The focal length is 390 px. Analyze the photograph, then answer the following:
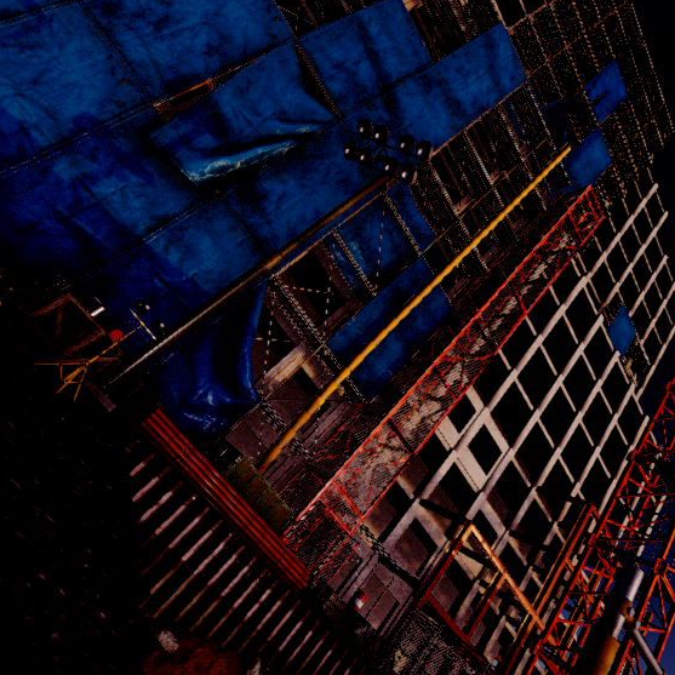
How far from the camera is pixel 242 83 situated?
16.9 meters

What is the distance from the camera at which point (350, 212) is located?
19.7 metres

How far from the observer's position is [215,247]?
636 inches

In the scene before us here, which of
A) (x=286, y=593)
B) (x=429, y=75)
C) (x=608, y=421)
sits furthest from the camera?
(x=608, y=421)

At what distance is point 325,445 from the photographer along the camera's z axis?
1995cm

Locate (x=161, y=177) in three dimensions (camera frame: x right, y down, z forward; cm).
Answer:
(-697, -631, 1522)

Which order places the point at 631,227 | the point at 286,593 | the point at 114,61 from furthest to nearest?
1. the point at 631,227
2. the point at 114,61
3. the point at 286,593

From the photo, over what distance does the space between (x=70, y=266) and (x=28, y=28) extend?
8.22m

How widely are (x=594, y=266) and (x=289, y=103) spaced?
3785cm

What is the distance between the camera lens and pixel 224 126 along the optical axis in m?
16.3

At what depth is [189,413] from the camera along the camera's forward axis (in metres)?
15.1

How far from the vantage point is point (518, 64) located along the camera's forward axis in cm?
2713

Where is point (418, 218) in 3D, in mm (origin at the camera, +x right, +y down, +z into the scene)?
(4452, -6566, 21811)

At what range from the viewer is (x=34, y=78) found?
43.5ft

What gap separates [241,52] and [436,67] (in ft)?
39.8

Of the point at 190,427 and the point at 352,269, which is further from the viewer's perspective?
the point at 352,269

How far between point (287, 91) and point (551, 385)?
27306 mm

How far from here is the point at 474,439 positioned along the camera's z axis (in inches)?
1181

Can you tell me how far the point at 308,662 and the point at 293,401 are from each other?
46.5ft

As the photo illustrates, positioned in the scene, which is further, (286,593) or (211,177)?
(211,177)

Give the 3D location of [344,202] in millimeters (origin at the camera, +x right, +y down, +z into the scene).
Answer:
(200, -4196, 12230)

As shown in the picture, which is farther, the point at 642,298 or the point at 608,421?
the point at 642,298

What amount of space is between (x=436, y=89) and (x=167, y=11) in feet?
48.2
